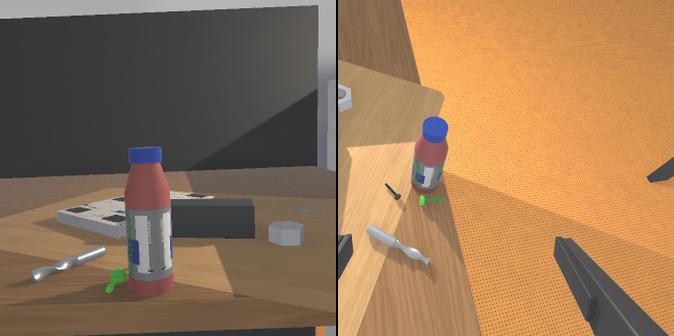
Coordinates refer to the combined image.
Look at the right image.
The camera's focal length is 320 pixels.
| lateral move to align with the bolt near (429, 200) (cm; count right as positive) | -3.9 |
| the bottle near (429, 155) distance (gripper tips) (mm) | 271 |
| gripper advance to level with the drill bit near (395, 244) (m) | 0.255 |
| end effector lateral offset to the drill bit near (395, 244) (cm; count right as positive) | -8.0 |
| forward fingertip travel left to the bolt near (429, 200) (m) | 0.311 |
